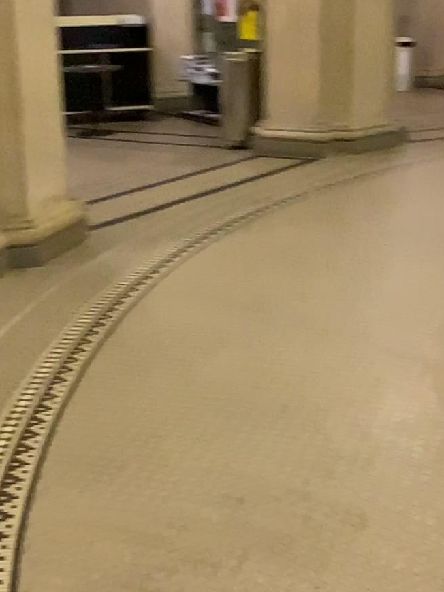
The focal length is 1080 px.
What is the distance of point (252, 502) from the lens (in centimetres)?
334

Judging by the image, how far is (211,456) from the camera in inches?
144

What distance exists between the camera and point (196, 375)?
14.5 ft

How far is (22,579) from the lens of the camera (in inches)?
115

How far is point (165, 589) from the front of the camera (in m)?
2.86

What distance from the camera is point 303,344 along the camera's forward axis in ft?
15.6

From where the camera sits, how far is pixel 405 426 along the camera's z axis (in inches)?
153
